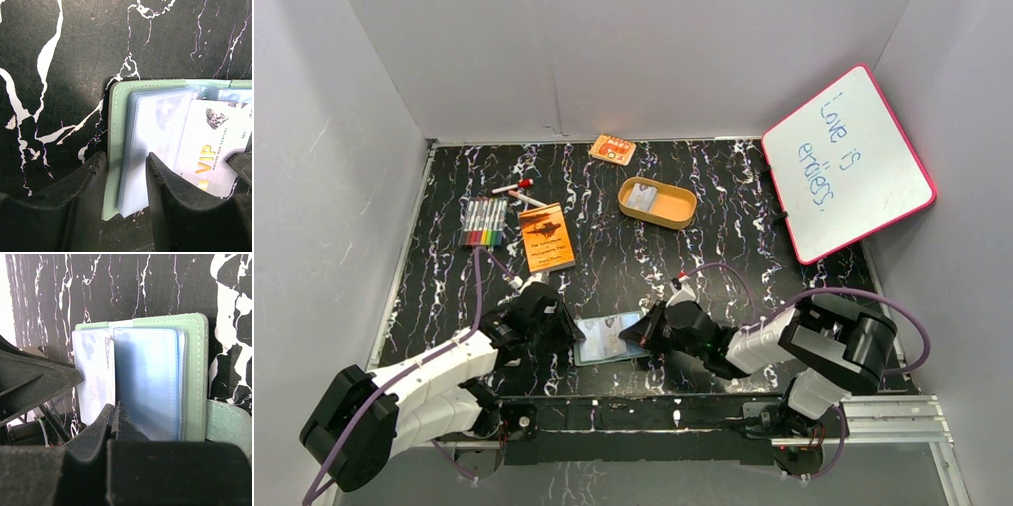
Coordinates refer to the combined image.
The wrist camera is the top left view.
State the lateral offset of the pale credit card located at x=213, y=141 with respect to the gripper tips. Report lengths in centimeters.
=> Right by 6.8 cm.
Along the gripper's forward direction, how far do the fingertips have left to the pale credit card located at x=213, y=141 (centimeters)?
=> 2.1 cm.
